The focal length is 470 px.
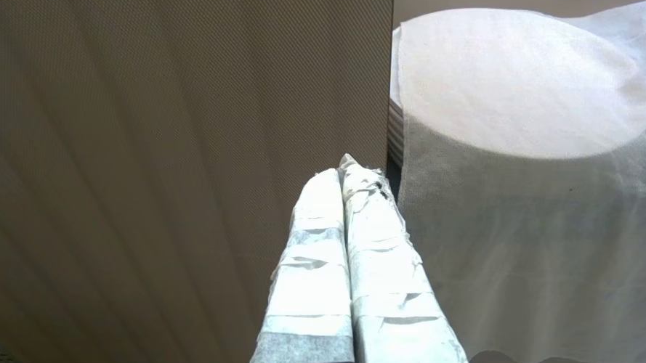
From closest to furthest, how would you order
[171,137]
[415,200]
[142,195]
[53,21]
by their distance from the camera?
[53,21]
[171,137]
[142,195]
[415,200]

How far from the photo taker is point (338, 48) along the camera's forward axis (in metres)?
0.260

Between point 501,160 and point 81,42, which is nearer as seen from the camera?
point 81,42

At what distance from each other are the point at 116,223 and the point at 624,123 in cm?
41.1

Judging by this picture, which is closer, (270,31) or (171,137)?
(270,31)

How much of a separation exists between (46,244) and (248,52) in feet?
0.797

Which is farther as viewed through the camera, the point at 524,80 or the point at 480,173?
the point at 524,80

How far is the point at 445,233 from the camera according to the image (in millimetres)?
380

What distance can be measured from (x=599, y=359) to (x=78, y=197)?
54.4 centimetres

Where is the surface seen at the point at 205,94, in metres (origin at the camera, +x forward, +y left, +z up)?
(0.278, 0.070, 0.052)

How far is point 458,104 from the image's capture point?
1.341 ft

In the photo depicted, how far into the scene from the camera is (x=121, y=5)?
0.240m

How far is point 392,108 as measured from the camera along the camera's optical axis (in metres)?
0.408

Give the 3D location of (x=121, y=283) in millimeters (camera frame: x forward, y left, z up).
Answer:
(408, 181, -92)

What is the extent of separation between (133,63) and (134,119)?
3.9 centimetres

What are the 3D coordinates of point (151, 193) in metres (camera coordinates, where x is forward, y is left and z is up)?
(0.333, 0.124, -0.009)

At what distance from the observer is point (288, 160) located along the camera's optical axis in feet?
1.029

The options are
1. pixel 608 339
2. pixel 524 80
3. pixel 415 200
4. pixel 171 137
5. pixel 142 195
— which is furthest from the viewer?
pixel 608 339

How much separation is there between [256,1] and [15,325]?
0.417 m

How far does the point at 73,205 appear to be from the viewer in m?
0.339

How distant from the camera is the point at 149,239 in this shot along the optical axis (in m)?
0.368

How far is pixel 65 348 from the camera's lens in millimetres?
489

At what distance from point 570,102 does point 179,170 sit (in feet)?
1.079
